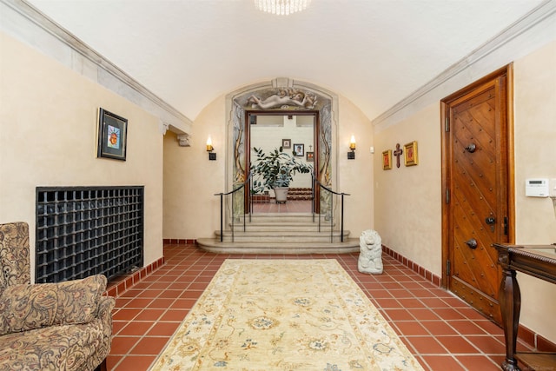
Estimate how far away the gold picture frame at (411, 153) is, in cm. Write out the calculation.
Edge pixels: (410, 141), (411, 166)
Physical size ≈ 33.3 cm
Size in pixels = √((411 − 410)² + (166 − 141)²) = 25 px
Focal length ≈ 260 px
Depth = focal length × physical size / size in pixels = 260 × 33.3 / 25 = 346.3 cm
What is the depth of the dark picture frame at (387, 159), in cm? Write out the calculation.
Edge pixels: (386, 149), (387, 170)
Physical size ≈ 33.9 cm
Size in pixels = √((387 − 386)² + (170 − 149)²) = 21 px
Depth = focal length × physical size / size in pixels = 260 × 33.9 / 21 = 419.7 cm
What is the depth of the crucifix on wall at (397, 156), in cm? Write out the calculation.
Edge pixels: (400, 144), (396, 165)
Physical size ≈ 32.3 cm
Size in pixels = √((400 − 396)² + (165 − 144)²) = 21 px
Depth = focal length × physical size / size in pixels = 260 × 32.3 / 21 = 399.9 cm
